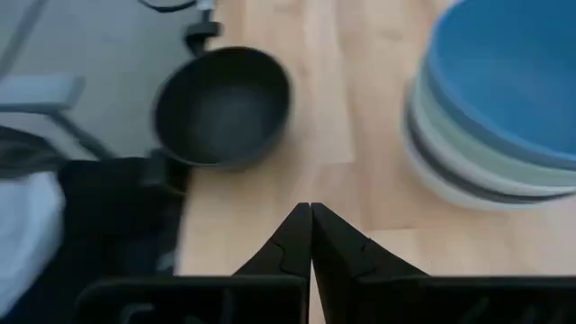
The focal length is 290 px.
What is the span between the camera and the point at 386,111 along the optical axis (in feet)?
1.13

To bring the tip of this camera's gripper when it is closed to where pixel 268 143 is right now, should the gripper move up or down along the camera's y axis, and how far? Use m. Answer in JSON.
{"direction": "up", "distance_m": 0.038}

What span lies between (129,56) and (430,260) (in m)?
1.84

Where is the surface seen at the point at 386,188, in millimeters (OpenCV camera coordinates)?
(105, 26, 304)

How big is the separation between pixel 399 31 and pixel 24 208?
0.77 m

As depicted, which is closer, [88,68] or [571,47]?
[571,47]

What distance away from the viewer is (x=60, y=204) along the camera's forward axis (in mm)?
639

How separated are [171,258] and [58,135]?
1165 mm

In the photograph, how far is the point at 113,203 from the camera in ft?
2.09

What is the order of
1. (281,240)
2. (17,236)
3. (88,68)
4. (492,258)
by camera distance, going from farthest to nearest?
1. (88,68)
2. (17,236)
3. (492,258)
4. (281,240)

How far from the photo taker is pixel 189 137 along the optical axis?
0.33 m

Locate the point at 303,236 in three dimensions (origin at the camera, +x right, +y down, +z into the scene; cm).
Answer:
(0.5, 1.9, 7.7)

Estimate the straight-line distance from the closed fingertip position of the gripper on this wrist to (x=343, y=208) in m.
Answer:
0.20

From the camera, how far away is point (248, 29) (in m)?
0.44

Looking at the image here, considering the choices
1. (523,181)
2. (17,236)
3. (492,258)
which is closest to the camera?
(523,181)

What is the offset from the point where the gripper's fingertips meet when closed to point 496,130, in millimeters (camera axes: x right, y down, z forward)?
(111, -38, 58)

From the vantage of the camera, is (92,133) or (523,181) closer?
(523,181)

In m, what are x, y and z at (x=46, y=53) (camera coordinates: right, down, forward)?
(-1.481, -0.684, 1.787)

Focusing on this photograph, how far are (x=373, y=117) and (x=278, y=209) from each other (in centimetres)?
15.4

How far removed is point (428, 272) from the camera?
26.4 centimetres

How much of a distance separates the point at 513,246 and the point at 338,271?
0.916 feet

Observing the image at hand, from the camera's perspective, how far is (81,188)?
0.66 m

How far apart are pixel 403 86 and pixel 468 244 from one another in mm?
191

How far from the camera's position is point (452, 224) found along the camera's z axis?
0.28 metres

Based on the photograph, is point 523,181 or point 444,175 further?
point 444,175

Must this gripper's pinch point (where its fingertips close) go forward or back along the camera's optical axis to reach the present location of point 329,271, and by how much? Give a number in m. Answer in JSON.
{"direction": "back", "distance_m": 0.032}

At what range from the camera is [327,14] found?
1.414ft
